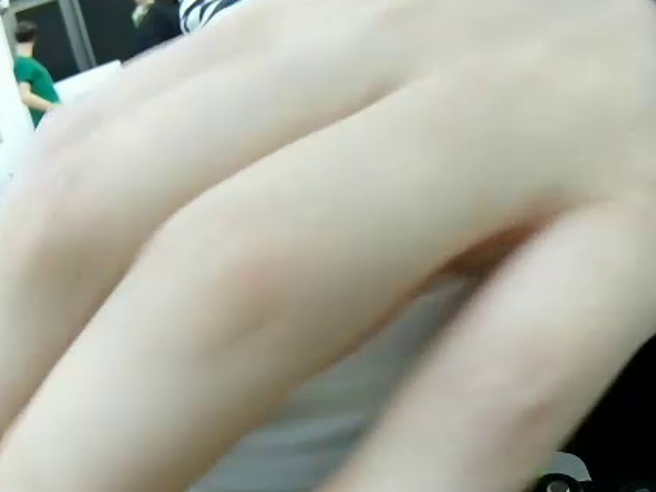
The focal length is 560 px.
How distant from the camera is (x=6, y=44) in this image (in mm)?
5326

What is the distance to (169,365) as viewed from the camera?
0.208 feet

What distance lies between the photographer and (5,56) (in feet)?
17.511

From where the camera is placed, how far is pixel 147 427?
0.063 m

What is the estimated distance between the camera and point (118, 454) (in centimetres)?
6.2
